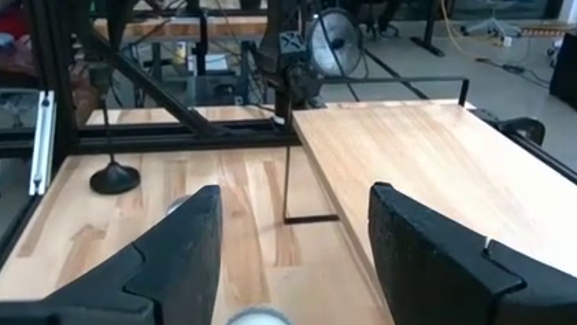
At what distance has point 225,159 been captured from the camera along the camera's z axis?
0.689 metres

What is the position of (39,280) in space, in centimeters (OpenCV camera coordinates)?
(-25.3, 12.0, 44.5)

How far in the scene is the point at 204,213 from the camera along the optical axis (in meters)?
0.088

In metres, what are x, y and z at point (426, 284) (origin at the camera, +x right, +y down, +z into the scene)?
(0.024, 0.021, 0.081)

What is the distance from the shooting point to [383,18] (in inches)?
175.58

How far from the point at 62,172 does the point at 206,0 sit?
4.413 feet

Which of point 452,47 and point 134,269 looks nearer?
point 134,269

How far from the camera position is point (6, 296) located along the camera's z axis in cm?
42.5

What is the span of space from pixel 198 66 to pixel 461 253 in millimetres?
2954

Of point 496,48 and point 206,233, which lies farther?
point 496,48

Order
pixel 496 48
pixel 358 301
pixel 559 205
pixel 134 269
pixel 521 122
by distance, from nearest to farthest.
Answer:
1. pixel 134 269
2. pixel 559 205
3. pixel 358 301
4. pixel 521 122
5. pixel 496 48

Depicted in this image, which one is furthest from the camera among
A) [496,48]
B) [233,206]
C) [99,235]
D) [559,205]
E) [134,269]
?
[496,48]

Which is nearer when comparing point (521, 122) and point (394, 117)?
point (394, 117)

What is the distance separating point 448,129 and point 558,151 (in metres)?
2.607

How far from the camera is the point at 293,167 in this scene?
0.677 m

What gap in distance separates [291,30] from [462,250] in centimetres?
59.6

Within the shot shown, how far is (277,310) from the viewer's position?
433 mm

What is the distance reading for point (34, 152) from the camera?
0.594 m

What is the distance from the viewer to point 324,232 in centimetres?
54.1

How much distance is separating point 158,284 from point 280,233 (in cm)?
47.6

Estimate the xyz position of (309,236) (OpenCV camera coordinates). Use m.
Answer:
(0.023, 0.086, 0.534)

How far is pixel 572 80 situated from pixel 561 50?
252 mm

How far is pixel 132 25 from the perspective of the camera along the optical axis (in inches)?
62.92
